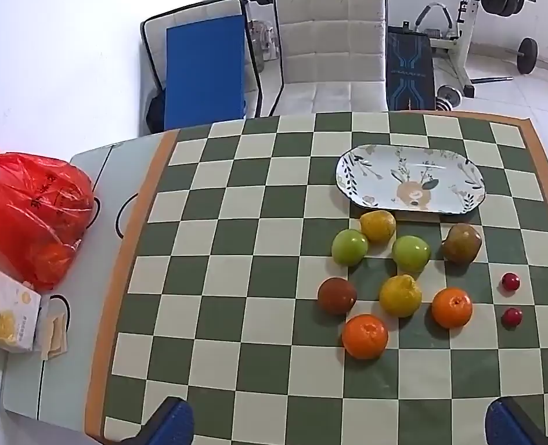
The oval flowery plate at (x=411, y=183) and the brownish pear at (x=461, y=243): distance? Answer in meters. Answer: 0.173 meters.
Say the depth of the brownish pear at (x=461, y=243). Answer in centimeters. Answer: 48.6 centimeters.
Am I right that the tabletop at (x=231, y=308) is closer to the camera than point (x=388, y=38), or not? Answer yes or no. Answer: Yes.
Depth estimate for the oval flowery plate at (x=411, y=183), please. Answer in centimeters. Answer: 62.2 centimeters.
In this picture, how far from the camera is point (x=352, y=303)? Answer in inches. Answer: 19.3 inches.
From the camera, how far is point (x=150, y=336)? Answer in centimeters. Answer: 56.1 centimeters.
